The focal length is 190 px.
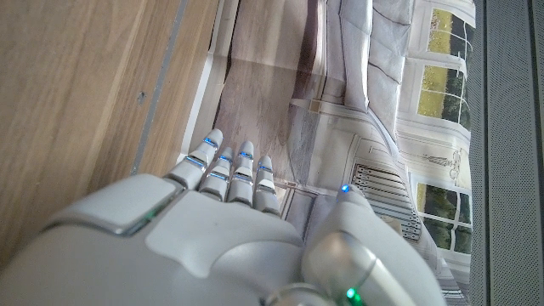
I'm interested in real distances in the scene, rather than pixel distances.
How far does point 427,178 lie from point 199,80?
69.7 centimetres

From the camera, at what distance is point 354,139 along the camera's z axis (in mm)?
446

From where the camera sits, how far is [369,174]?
1.479 ft

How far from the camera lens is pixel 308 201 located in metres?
0.442

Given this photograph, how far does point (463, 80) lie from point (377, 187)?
1.540 ft

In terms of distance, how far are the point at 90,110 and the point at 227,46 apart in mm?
370

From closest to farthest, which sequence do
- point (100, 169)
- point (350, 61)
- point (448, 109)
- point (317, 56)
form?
point (100, 169) → point (317, 56) → point (350, 61) → point (448, 109)

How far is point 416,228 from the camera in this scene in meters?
0.454

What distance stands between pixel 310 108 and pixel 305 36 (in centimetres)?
15.0

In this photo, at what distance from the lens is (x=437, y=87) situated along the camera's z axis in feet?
1.926

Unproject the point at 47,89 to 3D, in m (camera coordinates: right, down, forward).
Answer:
(-0.138, -0.039, 0.118)

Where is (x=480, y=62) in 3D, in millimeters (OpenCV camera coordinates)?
(1239, -513, 1101)

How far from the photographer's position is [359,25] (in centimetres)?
55.5

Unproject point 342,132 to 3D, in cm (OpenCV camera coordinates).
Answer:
(17.7, -5.6, 44.8)

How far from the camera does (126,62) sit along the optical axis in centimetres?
18.3

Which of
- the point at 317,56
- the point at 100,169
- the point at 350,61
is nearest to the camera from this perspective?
the point at 100,169

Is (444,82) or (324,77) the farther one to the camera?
(444,82)

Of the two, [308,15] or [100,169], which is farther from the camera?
[308,15]

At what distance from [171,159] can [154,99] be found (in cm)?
13.7

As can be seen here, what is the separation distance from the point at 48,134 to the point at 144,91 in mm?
115

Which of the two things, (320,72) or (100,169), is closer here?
(100,169)

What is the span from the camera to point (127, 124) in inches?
8.07

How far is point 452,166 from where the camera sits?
0.569 meters
